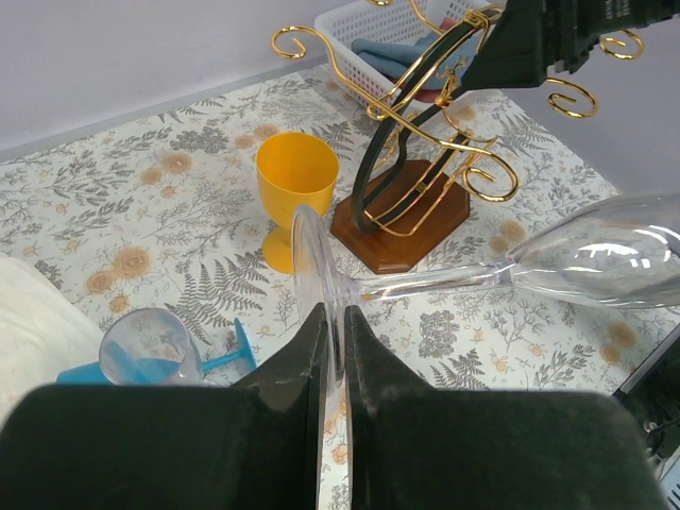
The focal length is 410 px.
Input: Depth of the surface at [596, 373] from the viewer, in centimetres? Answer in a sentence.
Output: The depth at the surface at [596, 373] is 52.2 centimeters.
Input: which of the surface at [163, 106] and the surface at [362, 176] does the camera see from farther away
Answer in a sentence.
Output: Depth comparison of the surface at [163, 106] and the surface at [362, 176]: the farther is the surface at [163, 106].
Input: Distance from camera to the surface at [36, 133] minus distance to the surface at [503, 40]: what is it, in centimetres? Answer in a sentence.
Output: The depth of the surface at [36, 133] minus the depth of the surface at [503, 40] comes out to 25.5 centimeters.
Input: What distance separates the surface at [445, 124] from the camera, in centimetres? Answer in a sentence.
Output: In camera coordinates, the surface at [445, 124] has a depth of 72.9 centimeters.
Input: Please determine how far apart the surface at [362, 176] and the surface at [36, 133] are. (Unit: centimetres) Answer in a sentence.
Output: Between the surface at [362, 176] and the surface at [36, 133], the distance is 50.8 centimeters.
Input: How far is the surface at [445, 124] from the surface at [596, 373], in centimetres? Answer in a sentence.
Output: Going straight from the surface at [445, 124] to the surface at [596, 373] covers 45.9 centimeters.
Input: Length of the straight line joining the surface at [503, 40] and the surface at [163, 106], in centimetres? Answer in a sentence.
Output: The estimated distance from the surface at [163, 106] to the surface at [503, 40] is 53.2 centimeters.
